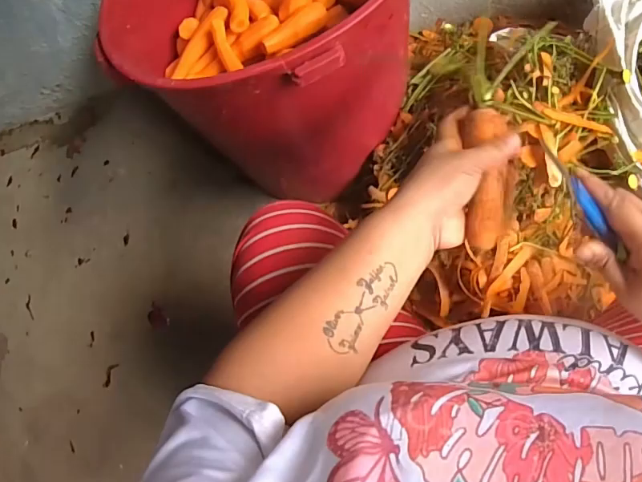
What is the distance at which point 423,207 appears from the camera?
385 millimetres

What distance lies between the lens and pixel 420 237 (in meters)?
0.391

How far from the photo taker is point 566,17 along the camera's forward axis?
3.086 ft

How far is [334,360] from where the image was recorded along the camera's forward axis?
14.22 inches

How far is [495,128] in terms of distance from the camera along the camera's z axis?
413 millimetres

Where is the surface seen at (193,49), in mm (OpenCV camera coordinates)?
(-215, -291, 716)

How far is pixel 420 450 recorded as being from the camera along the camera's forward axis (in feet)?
0.779

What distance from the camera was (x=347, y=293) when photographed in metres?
0.376

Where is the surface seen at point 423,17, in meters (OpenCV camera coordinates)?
(0.200, -0.506, 1.016)

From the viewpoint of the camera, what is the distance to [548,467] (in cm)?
21.5

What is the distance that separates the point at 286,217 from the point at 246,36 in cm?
32.6

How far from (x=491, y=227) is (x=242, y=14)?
0.512 meters

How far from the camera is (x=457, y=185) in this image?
1.266 ft

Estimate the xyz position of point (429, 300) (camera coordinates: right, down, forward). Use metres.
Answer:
(0.182, 0.101, 0.813)
